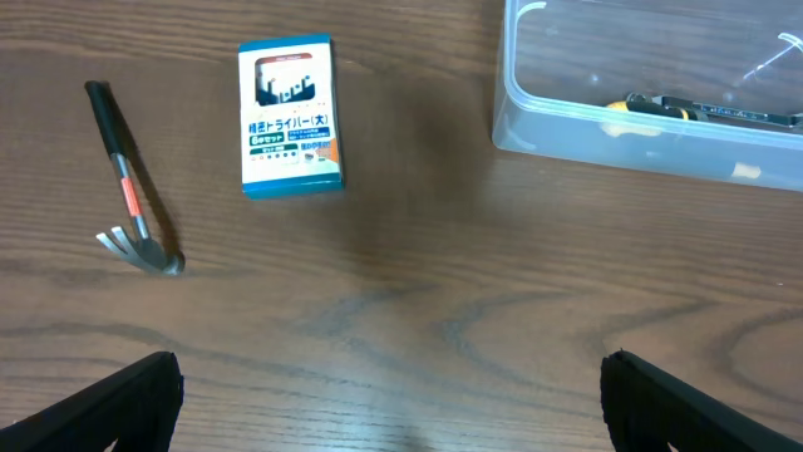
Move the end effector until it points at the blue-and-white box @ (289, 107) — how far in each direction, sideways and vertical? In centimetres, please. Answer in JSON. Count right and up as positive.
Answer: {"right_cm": -9.3, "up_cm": 1.4}
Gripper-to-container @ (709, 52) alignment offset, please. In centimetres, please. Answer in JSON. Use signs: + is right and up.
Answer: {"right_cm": 27.6, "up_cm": 5.3}
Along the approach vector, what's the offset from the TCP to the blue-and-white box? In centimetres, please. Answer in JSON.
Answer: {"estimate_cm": 26.5}
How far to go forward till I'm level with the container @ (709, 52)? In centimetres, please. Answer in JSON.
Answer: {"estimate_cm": 32.7}
